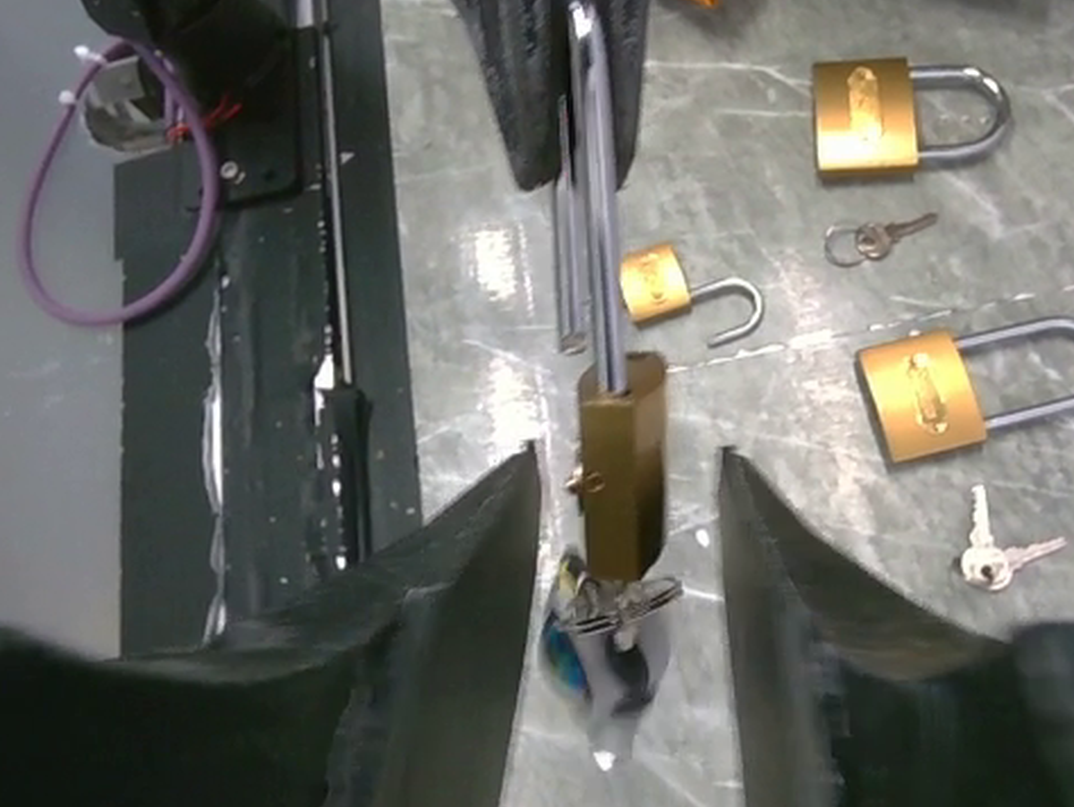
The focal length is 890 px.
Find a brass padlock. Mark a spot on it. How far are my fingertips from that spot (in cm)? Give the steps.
Where the fingertips would meet: pixel (625, 478), depth ≈ 14.9 cm
Brass padlock: pixel (619, 483), depth ≈ 12.2 cm
Forward = object depth - fingertip depth = 12.2 - 14.9 = -2.7 cm
Right of the fingertips ≈ 0.0 cm
Down from the fingertips ≈ -0.3 cm
Distance = √(forward² + right² + down²) = √((-2.7)² + 0.0² + (-0.3)²) = 2.7 cm
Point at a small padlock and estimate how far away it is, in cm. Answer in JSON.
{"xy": [653, 282], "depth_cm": 45.1}
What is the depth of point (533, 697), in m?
0.404
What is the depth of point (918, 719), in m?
0.044
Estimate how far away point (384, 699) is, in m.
0.069
